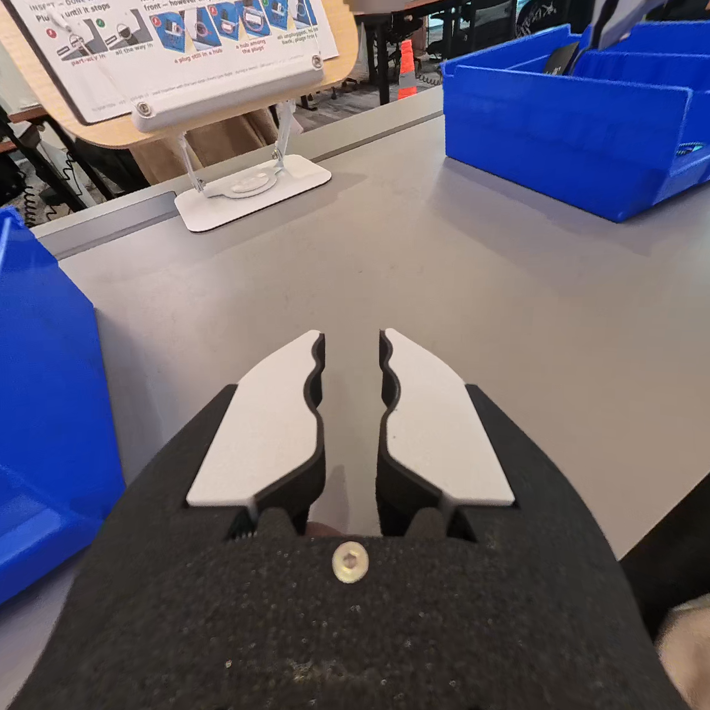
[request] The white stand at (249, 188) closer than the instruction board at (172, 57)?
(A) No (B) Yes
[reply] (A)
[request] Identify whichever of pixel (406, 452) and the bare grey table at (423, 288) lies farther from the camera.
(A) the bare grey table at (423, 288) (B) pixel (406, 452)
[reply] (A)
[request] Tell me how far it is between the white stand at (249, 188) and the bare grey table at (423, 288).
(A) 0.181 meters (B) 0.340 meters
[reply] (B)
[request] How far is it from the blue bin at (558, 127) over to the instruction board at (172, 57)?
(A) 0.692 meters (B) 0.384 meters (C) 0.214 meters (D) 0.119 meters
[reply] (B)
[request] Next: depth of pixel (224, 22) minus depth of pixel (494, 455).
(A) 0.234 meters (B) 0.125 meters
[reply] (A)
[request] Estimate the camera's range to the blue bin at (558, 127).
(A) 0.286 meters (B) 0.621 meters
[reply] (A)
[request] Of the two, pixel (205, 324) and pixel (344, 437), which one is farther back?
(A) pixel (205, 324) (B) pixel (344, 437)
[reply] (A)
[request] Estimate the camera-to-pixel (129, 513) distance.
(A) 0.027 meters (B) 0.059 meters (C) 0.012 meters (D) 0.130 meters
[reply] (B)
